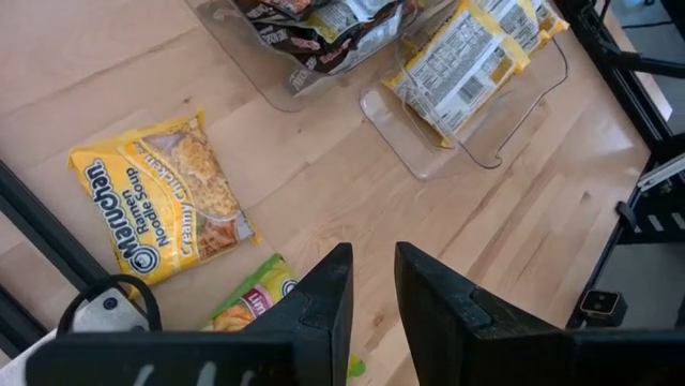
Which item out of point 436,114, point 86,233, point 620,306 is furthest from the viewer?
point 620,306

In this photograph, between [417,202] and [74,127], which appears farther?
[417,202]

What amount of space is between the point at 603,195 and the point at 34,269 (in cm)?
78.5

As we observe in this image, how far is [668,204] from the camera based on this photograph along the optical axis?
2.454 ft

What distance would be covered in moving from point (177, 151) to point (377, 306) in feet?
0.843

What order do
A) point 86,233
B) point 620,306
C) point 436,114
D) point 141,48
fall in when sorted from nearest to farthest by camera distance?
point 86,233 < point 141,48 < point 436,114 < point 620,306

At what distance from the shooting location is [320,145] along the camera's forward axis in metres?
0.395

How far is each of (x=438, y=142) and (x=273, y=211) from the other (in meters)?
0.245

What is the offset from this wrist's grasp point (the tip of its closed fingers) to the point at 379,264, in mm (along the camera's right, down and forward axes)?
(29, 58, 287)

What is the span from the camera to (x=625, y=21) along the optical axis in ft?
2.508

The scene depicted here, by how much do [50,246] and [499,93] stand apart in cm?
58.0

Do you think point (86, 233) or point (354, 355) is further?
point (354, 355)

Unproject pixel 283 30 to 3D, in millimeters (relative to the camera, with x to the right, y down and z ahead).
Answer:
(-56, -150, 312)

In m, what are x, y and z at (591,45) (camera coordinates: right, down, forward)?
(0.487, -0.298, 0.679)

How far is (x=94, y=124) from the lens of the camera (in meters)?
0.304

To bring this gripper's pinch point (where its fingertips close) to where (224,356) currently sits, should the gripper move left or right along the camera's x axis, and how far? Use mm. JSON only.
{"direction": "left", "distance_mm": 22}

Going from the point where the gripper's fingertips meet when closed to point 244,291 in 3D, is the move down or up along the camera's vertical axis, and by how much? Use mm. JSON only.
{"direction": "down", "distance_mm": 66}

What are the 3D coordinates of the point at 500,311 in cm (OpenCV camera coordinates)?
(2.8, 2.1, 6.2)

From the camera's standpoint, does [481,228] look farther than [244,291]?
Yes

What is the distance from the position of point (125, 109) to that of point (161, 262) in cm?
14.8

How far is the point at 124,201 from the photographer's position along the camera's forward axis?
0.907ft

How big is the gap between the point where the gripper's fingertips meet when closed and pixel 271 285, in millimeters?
230

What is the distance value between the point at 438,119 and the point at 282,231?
0.235m

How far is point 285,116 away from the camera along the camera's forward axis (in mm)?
383

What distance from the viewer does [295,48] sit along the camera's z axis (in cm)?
31.6

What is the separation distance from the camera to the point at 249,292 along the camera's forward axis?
1.022 feet

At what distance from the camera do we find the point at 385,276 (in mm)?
398
